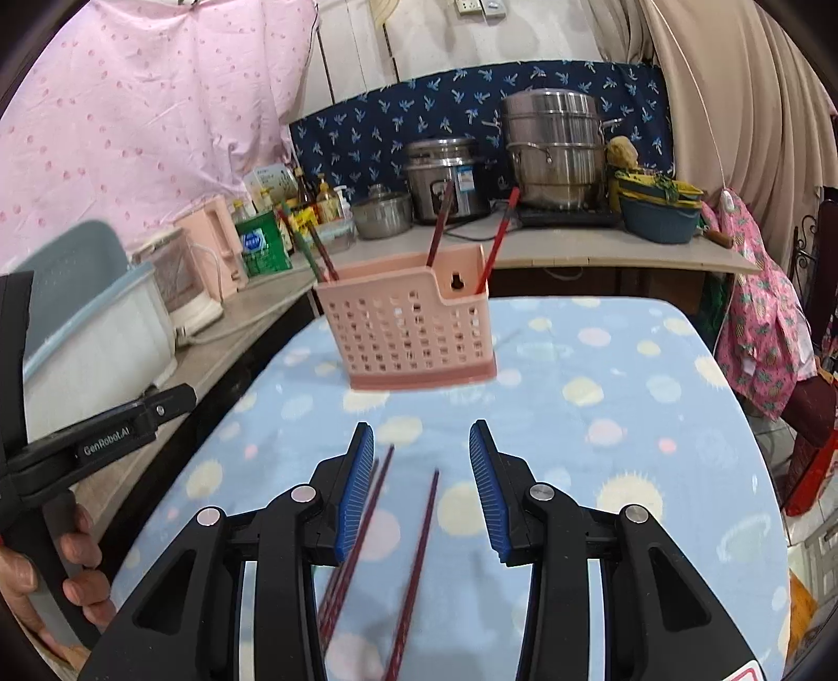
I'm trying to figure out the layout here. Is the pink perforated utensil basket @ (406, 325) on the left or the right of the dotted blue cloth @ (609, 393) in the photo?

left

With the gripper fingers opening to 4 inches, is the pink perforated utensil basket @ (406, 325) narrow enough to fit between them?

Nope.

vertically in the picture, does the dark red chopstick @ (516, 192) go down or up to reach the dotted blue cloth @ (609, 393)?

down

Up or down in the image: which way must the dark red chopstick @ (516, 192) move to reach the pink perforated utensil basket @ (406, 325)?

down

